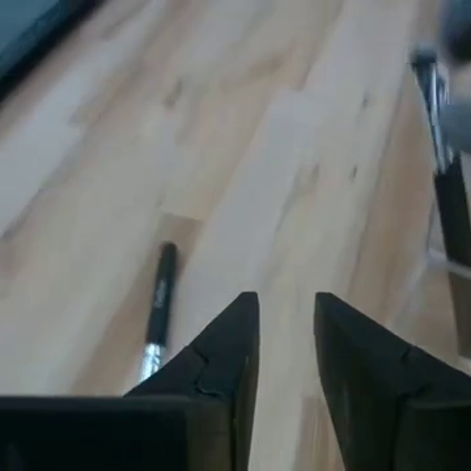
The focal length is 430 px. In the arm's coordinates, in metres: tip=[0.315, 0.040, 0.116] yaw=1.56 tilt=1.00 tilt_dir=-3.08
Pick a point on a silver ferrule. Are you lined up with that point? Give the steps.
Silver ferrule: pixel (152, 357)
Going straight down, the gripper lands at: (297, 433)
Error right in the image ~ -0.078 m
Error up in the image ~ 0.040 m
Image right, in the arm's axes = (cos(yaw), sin(yaw)) = (cos(1.56), sin(1.56)) = (0.011, 1.000)
Image up, in the arm's axes = (-sin(yaw), cos(yaw)) = (-1.000, 0.011)
Move = error right * image right + error up * image up = -0.078 * (0.011, 1.000) + 0.040 * (-1.000, 0.011) = (-0.041, -0.078) m
Goal = tip + move = (0.315, 0.040) + (-0.041, -0.078) = (0.274, -0.038) m
Length of the move = sqrt((-0.041)**2 + (-0.078)**2) = 0.088 m
Lined up (within 0.02 m)? 0.088 >= 0.02, so no
